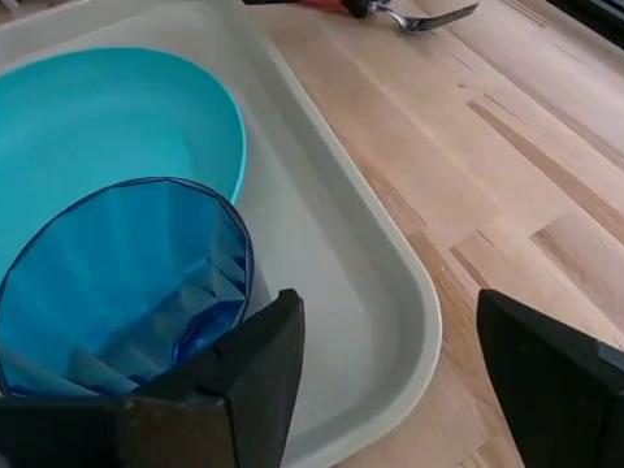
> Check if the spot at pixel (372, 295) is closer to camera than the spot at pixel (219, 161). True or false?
true
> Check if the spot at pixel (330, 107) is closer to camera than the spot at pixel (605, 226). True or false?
false
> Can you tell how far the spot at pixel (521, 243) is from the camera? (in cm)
25.4 cm
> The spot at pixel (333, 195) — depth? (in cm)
28.6 cm
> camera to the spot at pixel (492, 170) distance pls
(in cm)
28.4 cm
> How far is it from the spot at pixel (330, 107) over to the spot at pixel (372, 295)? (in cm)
16.2 cm
